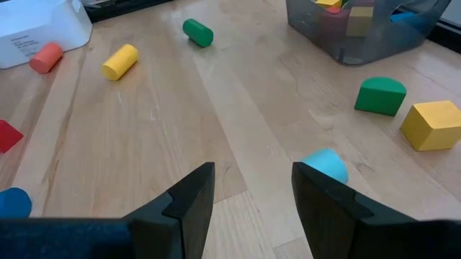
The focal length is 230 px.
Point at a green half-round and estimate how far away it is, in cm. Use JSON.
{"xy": [380, 96], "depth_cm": 22.5}
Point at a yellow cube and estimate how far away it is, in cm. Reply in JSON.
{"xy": [432, 124], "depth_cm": 18.5}
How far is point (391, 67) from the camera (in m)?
0.28
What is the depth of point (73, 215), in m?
0.21
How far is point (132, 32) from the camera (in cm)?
49.0
